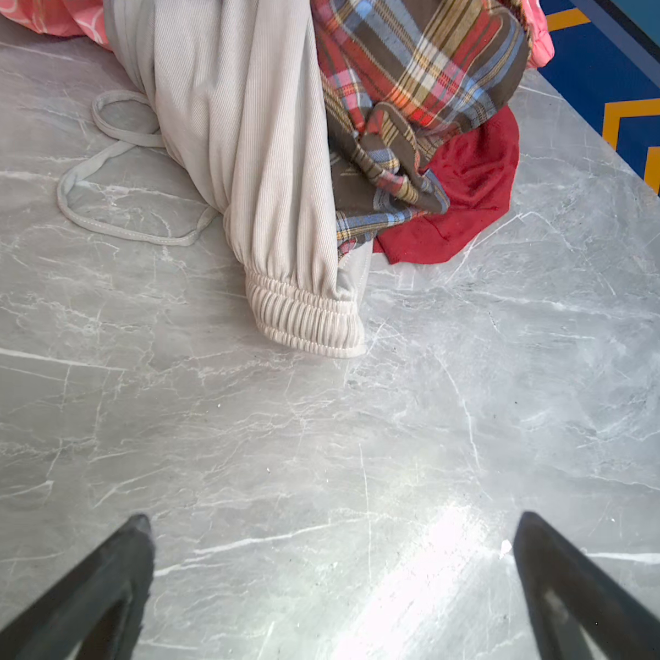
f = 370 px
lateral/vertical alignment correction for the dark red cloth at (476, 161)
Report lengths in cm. 15.0 right, 5.7 up
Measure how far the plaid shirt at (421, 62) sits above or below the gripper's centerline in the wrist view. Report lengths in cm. 12.3 up
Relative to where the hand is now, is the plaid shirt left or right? right
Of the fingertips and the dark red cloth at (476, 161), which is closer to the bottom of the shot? the fingertips
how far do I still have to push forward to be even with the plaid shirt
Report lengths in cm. 22.6
